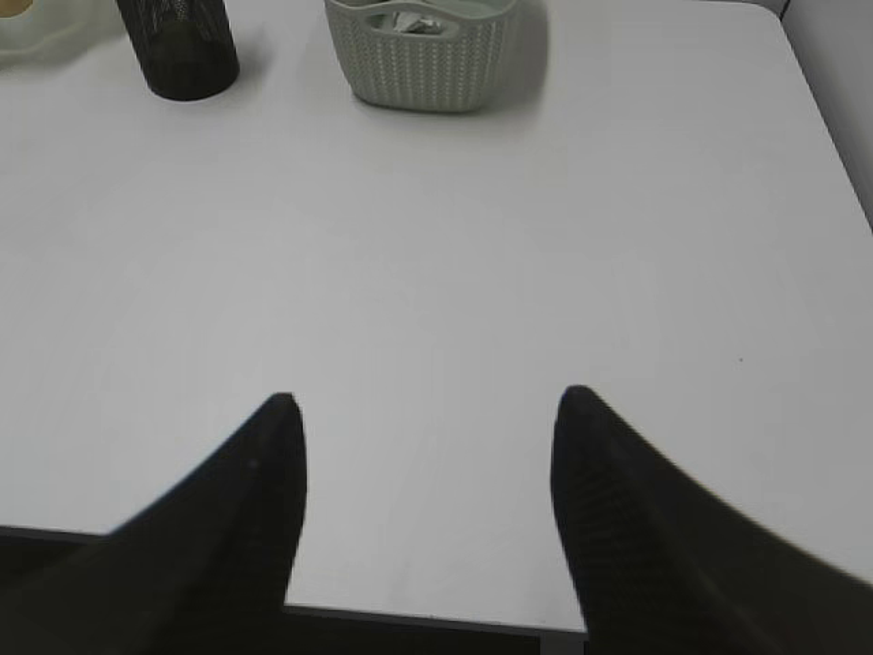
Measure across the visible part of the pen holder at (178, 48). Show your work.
Real size ≈ 7.3 cm
Edge pixels: (136, 55), (229, 32)
Size in the image = √((229 − 136)² + (55 − 32)²) = 96 px
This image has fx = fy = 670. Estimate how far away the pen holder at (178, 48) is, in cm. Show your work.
Depth = focal length × real size / size in the image = 670 × 7.3 / 96 = 50.9 cm
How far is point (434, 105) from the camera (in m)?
0.526
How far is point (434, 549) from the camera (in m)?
0.319
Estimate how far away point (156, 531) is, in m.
0.077
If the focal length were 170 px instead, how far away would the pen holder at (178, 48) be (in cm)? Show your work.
Depth = focal length × real size / size in the image = 170 × 7.3 / 96 = 12.9 cm
